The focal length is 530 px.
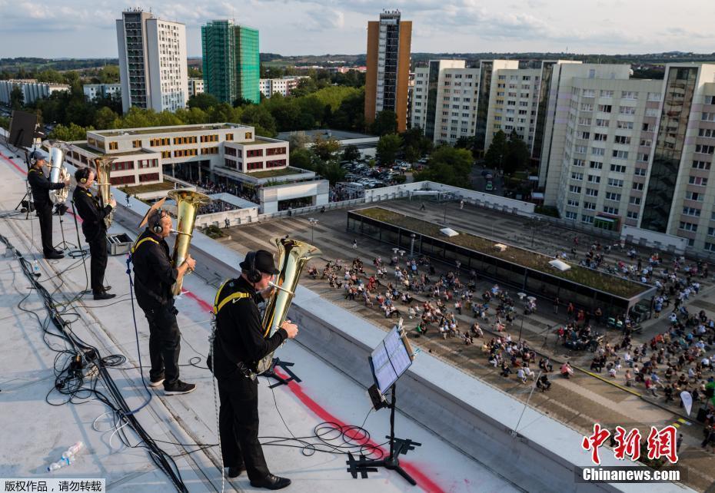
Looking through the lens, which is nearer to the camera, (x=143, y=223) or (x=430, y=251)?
(x=143, y=223)

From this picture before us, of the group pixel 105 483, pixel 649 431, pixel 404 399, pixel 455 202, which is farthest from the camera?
pixel 455 202

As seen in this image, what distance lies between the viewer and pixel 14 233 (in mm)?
11867

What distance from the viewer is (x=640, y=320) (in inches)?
1093

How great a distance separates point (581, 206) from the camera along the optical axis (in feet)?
168

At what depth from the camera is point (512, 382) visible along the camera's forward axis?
2203cm

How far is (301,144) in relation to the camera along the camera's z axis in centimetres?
7238

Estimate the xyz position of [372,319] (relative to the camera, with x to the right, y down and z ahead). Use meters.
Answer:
(0.78, 3.81, 27.28)

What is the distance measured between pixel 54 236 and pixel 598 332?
2476 cm

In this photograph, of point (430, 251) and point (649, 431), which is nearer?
point (649, 431)

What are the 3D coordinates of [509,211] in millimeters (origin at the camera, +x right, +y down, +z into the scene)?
(13810, -3181, 47812)

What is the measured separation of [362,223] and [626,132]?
83.2 ft

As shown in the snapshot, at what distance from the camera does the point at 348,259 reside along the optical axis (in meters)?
35.8

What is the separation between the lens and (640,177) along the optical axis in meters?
46.5

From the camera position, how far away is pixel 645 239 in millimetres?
39656

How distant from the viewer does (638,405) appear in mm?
20469

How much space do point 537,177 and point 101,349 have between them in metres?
70.6

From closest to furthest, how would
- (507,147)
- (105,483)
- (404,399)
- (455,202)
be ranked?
(105,483)
(404,399)
(455,202)
(507,147)

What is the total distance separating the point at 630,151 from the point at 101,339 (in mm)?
49145

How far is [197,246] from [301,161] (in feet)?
180

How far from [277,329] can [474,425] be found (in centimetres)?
220

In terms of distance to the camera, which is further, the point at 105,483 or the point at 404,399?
the point at 404,399

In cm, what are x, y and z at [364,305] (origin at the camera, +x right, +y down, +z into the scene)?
(36, 324, 2894)
